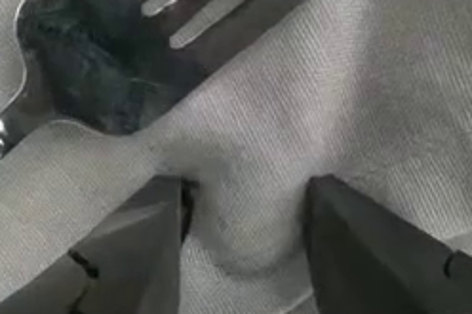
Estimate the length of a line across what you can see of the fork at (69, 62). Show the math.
Physical span: about 3.1 cm
Endpoints: (23, 4), (127, 133)
Apparent span = sqrt((127 - 23)^2 + (133 - 4)^2) = 166 px
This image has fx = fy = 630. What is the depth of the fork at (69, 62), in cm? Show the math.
Distance from the camera = focal length * physical span / apparent span = 630 * 3.1 / 166 = 11.8 cm
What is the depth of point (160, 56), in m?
0.118
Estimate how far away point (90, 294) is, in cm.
6.6
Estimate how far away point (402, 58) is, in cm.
11.7
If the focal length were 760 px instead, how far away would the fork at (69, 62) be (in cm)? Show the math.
Distance from the camera = focal length * physical span / apparent span = 760 * 3.1 / 166 = 14.2 cm
